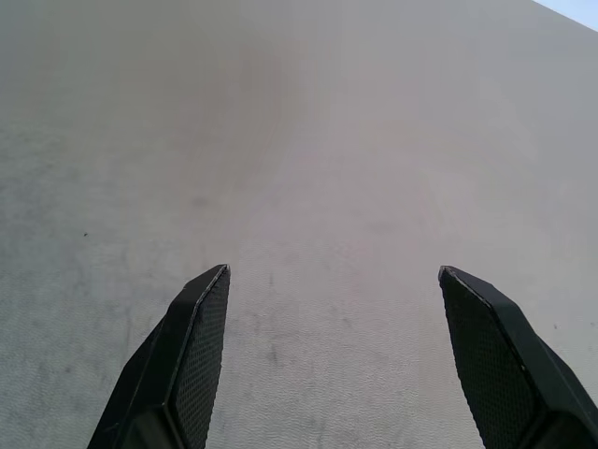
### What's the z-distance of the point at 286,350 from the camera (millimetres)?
About 169 millimetres.

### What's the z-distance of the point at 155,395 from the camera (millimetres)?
About 62 millimetres.

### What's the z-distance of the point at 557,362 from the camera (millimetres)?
About 67 millimetres.

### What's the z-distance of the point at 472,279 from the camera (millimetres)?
About 93 millimetres.

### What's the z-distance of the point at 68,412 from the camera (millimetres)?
About 136 millimetres.

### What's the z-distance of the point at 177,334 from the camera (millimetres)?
About 73 millimetres.

